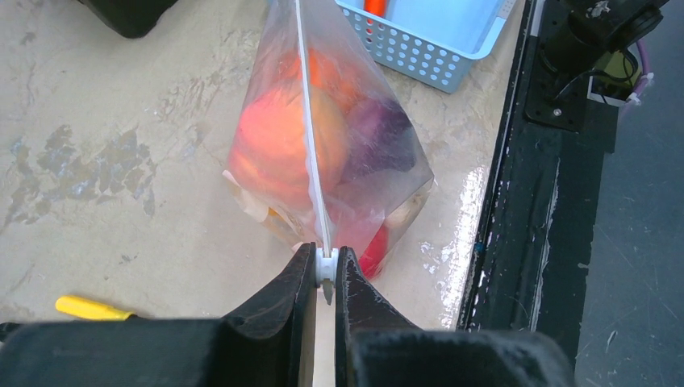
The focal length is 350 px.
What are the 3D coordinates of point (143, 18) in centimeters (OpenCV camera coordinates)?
(-26.4, -22.9, 44.7)

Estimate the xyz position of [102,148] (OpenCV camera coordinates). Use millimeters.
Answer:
(-300, -57, 423)

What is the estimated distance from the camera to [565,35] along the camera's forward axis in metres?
0.397

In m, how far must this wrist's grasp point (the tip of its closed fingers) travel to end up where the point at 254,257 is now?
0.263

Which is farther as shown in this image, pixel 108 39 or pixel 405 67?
pixel 108 39

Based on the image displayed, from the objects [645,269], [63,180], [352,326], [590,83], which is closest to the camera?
[352,326]

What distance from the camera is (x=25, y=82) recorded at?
1.467ft

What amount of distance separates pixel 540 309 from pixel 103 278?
1.566 feet

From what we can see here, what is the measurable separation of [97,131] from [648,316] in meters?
0.669

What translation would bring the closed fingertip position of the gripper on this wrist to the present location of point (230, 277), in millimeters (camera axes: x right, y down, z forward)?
(-121, 67, 234)

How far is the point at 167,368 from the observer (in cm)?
3.1

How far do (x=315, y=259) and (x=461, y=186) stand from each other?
317 millimetres

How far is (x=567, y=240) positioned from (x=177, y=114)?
1.605 feet

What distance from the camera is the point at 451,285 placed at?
38.3 centimetres

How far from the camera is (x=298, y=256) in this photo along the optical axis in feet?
0.416

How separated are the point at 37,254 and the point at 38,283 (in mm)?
33

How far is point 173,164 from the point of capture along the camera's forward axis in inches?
16.45

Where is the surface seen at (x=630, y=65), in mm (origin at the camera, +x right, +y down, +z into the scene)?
(364, -166, 442)

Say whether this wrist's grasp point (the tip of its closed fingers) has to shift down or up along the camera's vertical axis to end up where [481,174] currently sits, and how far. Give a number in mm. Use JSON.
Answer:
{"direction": "up", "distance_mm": 49}

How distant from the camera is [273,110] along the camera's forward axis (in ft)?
0.626

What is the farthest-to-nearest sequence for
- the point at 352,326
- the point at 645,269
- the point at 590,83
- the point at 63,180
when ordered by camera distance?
the point at 590,83 → the point at 63,180 → the point at 645,269 → the point at 352,326

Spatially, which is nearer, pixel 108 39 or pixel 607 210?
pixel 607 210

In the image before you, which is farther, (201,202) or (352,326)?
(201,202)

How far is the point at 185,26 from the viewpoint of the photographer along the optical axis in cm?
47.2

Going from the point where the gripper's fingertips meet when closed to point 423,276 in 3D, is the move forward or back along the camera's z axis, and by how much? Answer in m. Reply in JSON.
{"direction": "forward", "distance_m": 0.238}

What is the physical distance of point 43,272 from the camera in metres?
0.382

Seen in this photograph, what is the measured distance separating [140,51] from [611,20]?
1.801 ft
